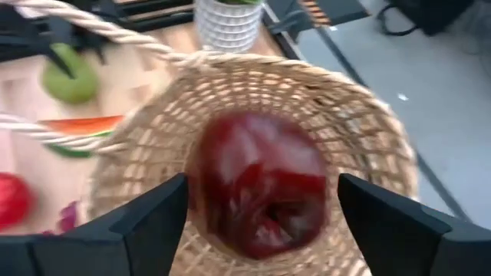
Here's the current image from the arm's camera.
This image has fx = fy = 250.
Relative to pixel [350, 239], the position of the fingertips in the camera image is higher.
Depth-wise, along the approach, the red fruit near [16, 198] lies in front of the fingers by 173 millimeters.
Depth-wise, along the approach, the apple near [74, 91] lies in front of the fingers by 315 millimeters.
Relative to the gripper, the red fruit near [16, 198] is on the left.
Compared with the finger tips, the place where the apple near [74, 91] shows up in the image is higher.
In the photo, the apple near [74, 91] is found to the left of the gripper.
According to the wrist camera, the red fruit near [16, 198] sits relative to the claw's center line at 125 millimeters down.
